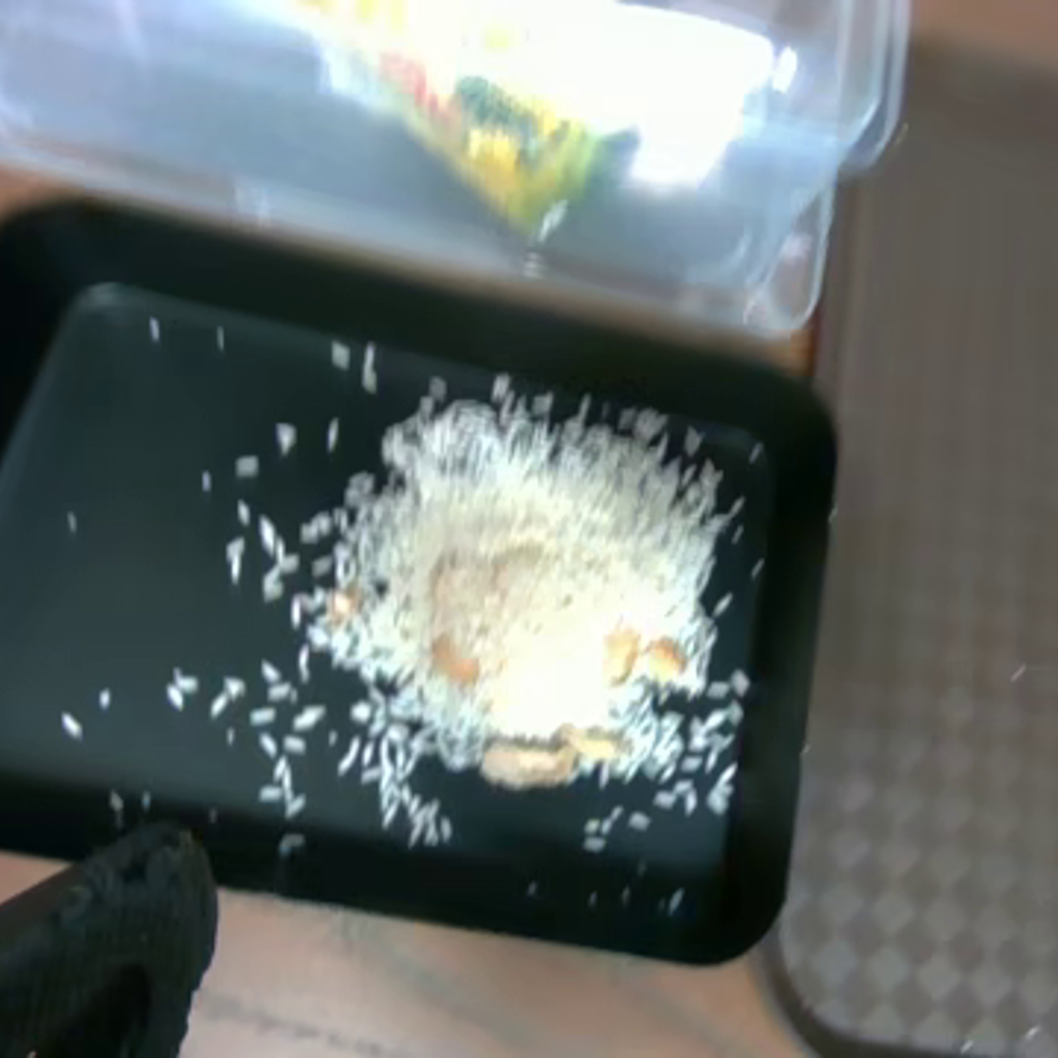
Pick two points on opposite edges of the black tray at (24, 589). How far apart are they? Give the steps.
True size ≈ 18.9 cm
Opposite edges: (253, 887), (354, 273)
Size in the image = √((354 − 253)² + (887 − 273)²) = 622 px
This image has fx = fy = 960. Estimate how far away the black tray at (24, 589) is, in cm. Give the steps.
Distance from the camera = focal length × true size ÷ size in the image = 960 × 18.9 ÷ 622 = 29.2 cm
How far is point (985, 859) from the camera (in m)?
0.318
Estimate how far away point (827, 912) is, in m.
0.303
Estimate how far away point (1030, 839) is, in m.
0.323
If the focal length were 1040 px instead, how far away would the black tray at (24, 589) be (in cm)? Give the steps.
Distance from the camera = focal length × true size ÷ size in the image = 1040 × 18.9 ÷ 622 = 31.6 cm
